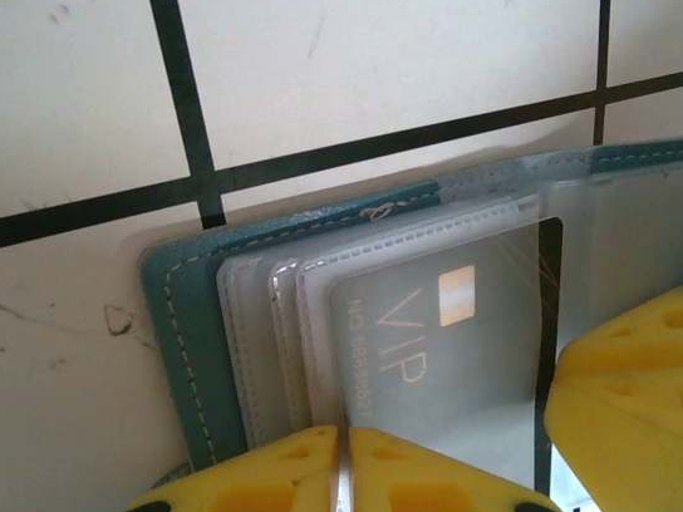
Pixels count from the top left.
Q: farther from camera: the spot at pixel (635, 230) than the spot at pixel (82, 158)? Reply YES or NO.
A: YES
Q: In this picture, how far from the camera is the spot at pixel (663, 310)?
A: Approximately 11.1 cm
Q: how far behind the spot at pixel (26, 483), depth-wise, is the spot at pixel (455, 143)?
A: Approximately 2.8 cm
